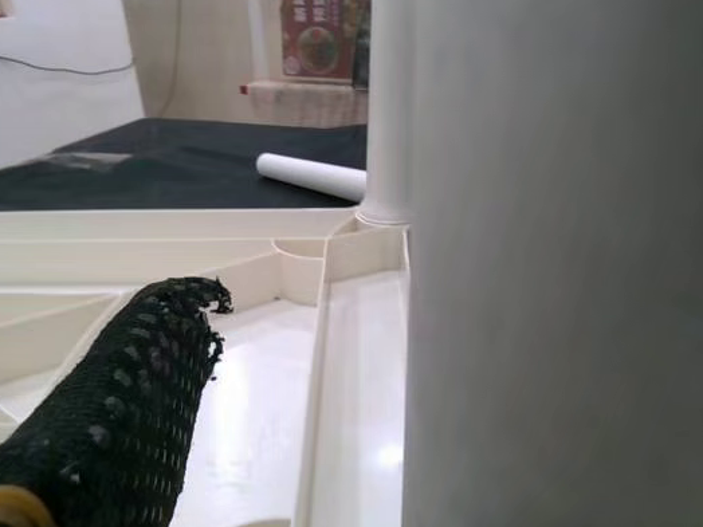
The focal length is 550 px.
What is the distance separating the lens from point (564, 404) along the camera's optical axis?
0.210ft

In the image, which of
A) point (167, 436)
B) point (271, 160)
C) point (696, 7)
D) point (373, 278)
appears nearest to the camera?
point (696, 7)

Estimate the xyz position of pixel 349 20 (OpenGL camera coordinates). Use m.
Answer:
(-0.006, 0.423, -0.939)

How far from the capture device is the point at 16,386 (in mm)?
239

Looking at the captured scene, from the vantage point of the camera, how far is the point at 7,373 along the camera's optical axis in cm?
24.1

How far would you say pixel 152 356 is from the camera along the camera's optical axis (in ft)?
0.242

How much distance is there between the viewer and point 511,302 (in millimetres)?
64

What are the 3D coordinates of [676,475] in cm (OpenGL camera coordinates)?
(3.5, -2.3, -5.9)

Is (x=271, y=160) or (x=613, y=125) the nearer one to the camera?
(x=613, y=125)

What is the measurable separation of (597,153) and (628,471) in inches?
1.41

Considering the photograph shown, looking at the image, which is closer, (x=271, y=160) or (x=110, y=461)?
(x=110, y=461)

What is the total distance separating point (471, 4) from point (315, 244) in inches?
10.06

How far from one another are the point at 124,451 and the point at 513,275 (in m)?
0.050

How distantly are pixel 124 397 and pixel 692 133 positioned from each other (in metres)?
0.068

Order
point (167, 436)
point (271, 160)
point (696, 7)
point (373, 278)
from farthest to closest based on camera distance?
point (271, 160)
point (373, 278)
point (167, 436)
point (696, 7)

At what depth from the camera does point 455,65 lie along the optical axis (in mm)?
63

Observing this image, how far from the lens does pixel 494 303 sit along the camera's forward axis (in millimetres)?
66

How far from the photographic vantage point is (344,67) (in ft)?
3.204

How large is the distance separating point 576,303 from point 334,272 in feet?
0.797

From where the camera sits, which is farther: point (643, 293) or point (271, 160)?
point (271, 160)

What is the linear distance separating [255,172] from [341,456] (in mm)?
436

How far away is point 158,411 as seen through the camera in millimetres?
71

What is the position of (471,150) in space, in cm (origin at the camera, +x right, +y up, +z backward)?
(1.4, 1.3, -6.3)
